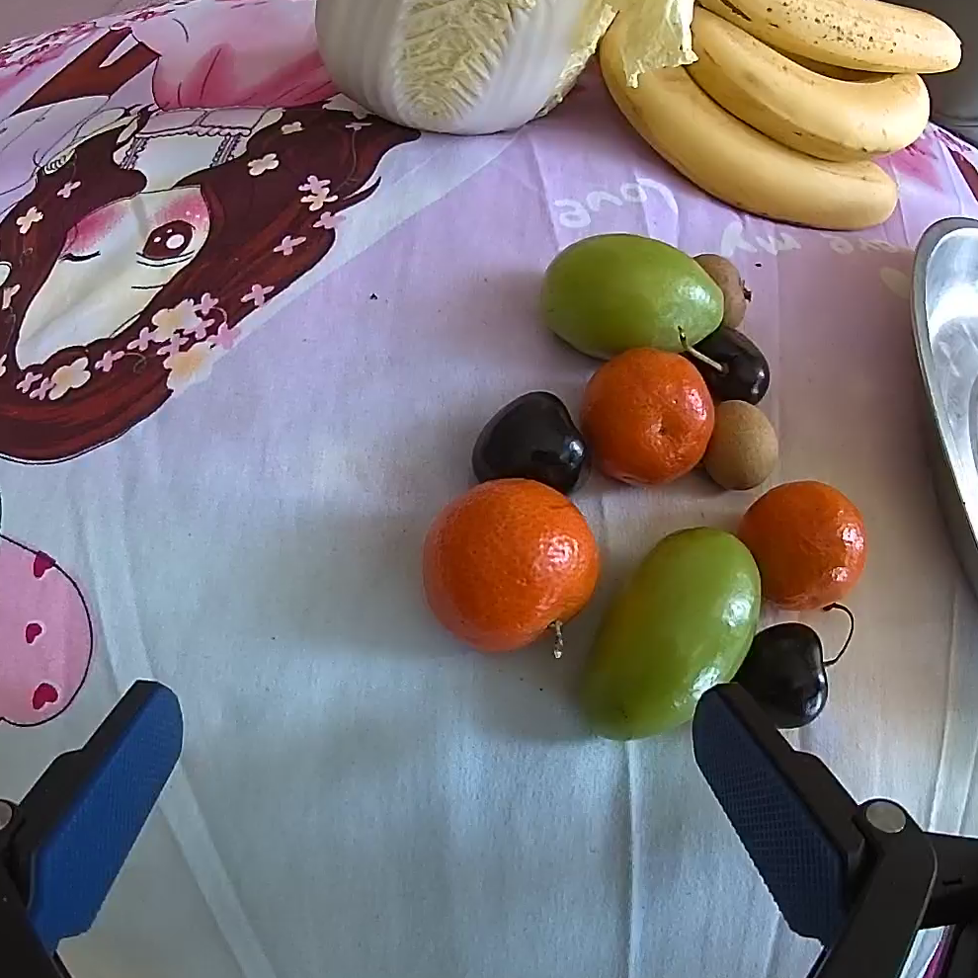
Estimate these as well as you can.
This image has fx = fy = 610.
In the frame, the green mango at pixel (675, 635) relative to the orange at pixel (511, 564) is on the right.
The vertical direction in the picture that takes the dark cherry at pixel (532, 439) to the green mango at pixel (675, 635) is down.
